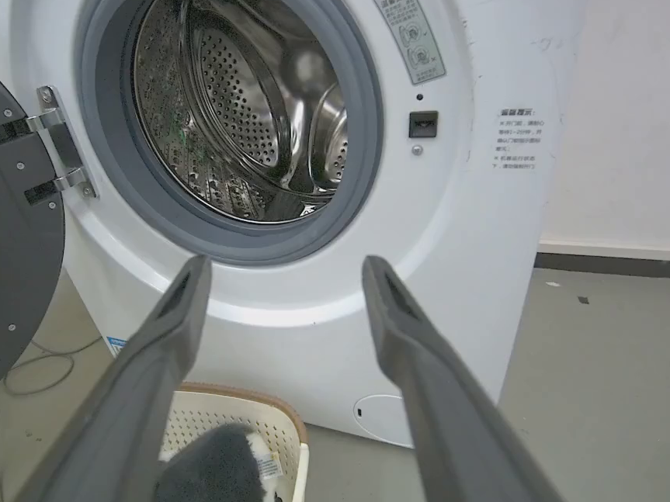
Q1. Camera-wise, the surface at (1, 81) or the surface at (625, 271), which is closer?
A1. The surface at (1, 81), I think.

Q2. The surface at (199, 180) — depth?
A2. I'd say 66.4 centimetres.

Q3. Which is the more faraway one, the surface at (408, 348) or the surface at (13, 391)?
A3. The surface at (13, 391), I'd say.

Q4. Give me the depth of the surface at (262, 178).
A4. Roughly 78.4 centimetres from the viewpoint.

Q5. How far off is the surface at (625, 271) from the surface at (408, 348)?
A5. Somewhere around 99.2 centimetres.

Q6. i need the depth for the surface at (650, 325)
A6. About 77.0 centimetres.

